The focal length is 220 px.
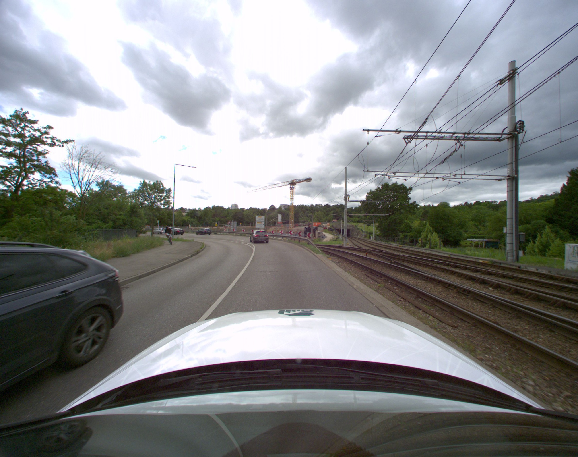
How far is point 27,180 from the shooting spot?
59.9ft

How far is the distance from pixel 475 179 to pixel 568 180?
6534 cm

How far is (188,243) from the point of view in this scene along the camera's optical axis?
25467 mm

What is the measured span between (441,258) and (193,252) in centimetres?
1790

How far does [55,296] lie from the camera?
2252mm

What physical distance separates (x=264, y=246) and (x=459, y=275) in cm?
1589

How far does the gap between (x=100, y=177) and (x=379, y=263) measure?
88.3 feet

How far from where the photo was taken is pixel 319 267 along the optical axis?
369 inches

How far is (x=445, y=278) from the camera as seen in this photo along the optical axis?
7853 millimetres

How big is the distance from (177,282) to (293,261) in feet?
18.4

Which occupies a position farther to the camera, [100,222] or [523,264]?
[100,222]

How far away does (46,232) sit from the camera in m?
10.6

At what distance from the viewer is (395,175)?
37.9 feet

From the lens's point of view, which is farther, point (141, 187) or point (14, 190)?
point (141, 187)

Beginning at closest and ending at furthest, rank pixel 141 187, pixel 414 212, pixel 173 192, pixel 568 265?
pixel 568 265
pixel 173 192
pixel 141 187
pixel 414 212

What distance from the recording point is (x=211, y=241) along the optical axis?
3169 centimetres

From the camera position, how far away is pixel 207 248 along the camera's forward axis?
20789 millimetres

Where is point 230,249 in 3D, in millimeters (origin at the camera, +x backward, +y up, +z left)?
(-18773, -1921, 5390)

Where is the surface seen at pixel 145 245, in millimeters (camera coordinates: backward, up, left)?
(-15481, -1269, 10545)

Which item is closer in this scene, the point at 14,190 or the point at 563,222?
the point at 14,190

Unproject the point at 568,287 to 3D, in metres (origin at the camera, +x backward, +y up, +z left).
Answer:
(-6.17, -1.70, -7.86)

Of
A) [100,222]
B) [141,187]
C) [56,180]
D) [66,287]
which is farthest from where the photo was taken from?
[141,187]

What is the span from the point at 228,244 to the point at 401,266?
19.5m
